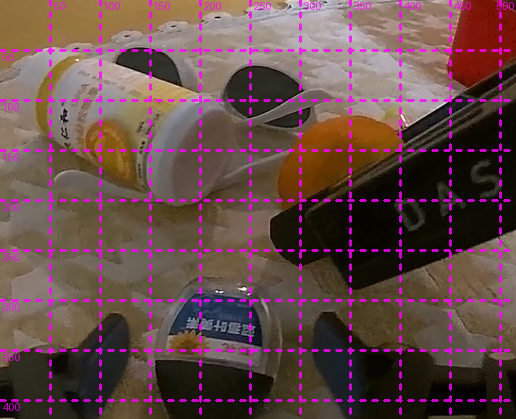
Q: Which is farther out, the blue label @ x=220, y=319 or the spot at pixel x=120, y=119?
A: spot at pixel x=120, y=119
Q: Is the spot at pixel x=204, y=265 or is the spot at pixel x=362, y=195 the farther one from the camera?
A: spot at pixel x=204, y=265
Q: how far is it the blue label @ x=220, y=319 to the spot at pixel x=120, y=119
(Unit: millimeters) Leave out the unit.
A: 86
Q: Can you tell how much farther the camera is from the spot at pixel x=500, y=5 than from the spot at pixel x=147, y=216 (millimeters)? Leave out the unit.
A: 49
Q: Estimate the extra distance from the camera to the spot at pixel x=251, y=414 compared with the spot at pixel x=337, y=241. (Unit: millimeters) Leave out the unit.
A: 34
